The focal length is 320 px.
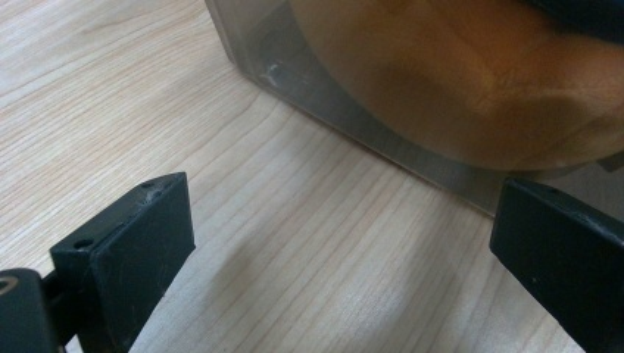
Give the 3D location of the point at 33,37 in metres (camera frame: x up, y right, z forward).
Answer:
(0.071, -0.142, 0.161)

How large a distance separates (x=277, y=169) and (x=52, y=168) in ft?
0.298

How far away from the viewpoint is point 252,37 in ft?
0.406

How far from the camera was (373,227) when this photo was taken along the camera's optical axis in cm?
11.9

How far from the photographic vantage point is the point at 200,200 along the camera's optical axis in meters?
0.123

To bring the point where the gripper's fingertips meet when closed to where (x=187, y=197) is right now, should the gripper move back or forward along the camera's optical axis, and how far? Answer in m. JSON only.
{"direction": "back", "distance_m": 0.028}

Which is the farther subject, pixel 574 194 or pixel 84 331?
pixel 574 194

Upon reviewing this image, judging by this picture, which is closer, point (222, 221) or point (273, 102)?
point (222, 221)

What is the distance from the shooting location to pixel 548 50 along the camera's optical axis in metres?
0.072

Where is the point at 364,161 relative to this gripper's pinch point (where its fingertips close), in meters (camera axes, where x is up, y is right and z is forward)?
(0.014, 0.012, 0.018)

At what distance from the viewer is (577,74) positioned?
70 mm

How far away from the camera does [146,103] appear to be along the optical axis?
143mm

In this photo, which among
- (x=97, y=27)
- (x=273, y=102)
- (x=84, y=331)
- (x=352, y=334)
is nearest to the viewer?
(x=84, y=331)

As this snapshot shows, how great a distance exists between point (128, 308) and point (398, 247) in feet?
0.280

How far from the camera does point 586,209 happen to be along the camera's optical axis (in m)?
0.069

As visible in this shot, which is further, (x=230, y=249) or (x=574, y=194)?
(x=230, y=249)

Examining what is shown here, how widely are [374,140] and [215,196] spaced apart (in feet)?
0.217

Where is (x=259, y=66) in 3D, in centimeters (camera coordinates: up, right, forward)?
(4.7, -2.2, 13.6)

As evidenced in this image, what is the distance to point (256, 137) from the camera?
0.136m

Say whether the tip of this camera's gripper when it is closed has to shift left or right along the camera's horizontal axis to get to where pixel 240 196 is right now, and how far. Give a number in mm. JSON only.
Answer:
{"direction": "left", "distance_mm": 37}

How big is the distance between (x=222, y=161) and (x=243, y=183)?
0.045 feet

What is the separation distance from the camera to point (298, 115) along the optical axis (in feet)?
0.463

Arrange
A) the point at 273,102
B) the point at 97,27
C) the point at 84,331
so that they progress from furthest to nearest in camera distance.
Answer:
the point at 97,27 → the point at 273,102 → the point at 84,331

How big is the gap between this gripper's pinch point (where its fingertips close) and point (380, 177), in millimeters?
24

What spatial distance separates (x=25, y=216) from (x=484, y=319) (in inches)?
6.62

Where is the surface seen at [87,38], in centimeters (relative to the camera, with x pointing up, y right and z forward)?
(7.0, -11.4, 16.1)

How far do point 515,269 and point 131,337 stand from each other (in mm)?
93
